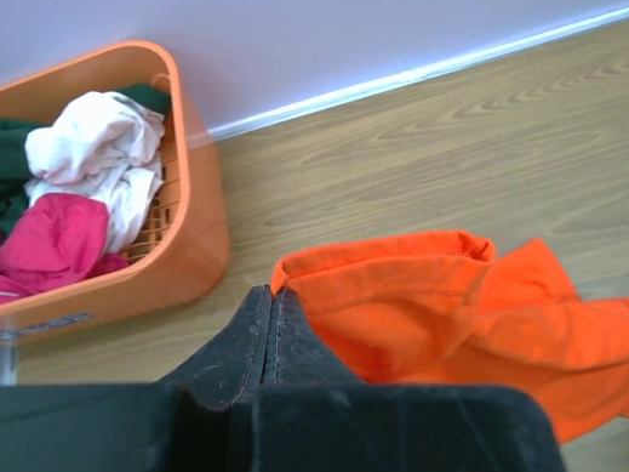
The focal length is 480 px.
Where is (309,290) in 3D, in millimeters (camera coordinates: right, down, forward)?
(-2, 18, 153)

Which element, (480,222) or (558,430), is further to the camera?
(480,222)

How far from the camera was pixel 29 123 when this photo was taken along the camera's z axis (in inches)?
21.81

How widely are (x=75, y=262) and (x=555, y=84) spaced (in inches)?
23.06

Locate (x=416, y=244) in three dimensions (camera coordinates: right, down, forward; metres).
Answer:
(0.037, 0.003, 0.177)

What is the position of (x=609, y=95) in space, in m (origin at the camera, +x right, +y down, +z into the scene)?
(0.332, -0.159, 0.548)

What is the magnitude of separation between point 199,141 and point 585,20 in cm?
48.8

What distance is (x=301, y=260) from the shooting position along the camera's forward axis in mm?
154

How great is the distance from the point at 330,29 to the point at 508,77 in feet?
0.737

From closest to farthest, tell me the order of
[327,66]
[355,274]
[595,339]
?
[355,274] → [595,339] → [327,66]

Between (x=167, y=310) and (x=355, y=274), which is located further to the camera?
(x=167, y=310)

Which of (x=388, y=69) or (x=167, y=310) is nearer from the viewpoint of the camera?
(x=167, y=310)

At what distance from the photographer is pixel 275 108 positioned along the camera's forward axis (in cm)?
64.0

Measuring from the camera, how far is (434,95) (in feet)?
1.961

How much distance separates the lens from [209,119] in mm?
641

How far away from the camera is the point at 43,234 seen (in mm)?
525

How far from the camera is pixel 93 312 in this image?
492 mm

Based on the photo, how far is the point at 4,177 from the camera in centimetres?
56.8

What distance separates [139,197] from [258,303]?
0.480m

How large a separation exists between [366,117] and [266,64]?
140mm

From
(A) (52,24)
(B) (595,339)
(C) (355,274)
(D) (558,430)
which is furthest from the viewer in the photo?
(A) (52,24)

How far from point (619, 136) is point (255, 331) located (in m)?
0.562

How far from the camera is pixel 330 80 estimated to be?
24.24 inches
